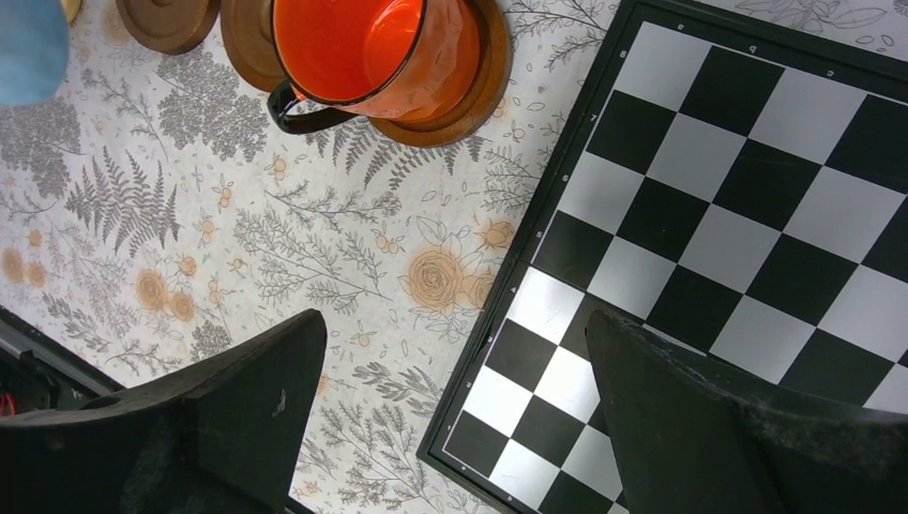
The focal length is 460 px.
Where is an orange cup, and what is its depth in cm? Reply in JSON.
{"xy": [376, 56], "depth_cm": 29.8}
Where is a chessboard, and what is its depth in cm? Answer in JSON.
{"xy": [716, 218], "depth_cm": 23.8}
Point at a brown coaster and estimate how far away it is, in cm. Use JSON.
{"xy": [436, 133], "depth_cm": 29.7}
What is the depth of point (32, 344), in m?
0.506
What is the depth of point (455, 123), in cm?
29.2
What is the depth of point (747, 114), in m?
0.227
